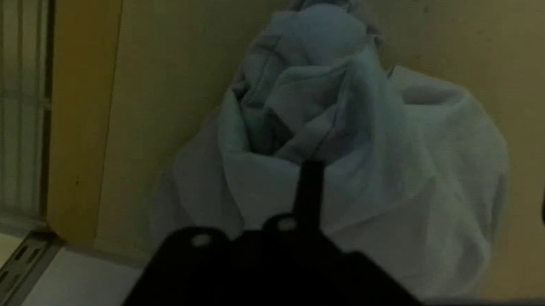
Which sits in front relative to the camera, the spot at [468, 96] or the spot at [186, 131]? The spot at [468, 96].
Please tell me whether the spot at [285, 194] or the spot at [12, 16] is farther from the camera. The spot at [12, 16].
Estimate the true distance between the spot at [12, 16] and the spot at [16, 248]. 26.7 centimeters.
What's the distance from my viewpoint to the spot at [22, 99]? 48.4 centimeters.
